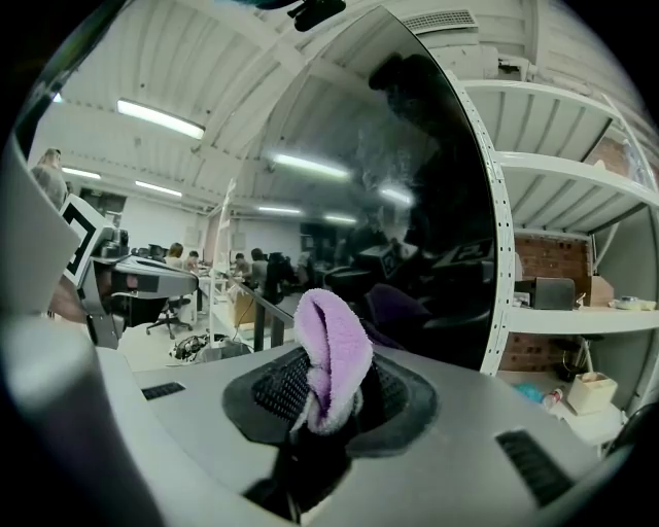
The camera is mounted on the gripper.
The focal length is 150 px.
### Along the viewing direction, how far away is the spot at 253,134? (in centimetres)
Approximately 183.5 cm.

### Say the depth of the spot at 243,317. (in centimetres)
Approximately 105.8 cm.

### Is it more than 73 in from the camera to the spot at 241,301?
No.

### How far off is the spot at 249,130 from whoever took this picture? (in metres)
Approximately 1.741 m.

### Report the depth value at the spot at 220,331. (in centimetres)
Approximately 193.6 cm.

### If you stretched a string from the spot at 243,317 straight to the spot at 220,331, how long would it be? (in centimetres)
Approximately 147.8 cm.

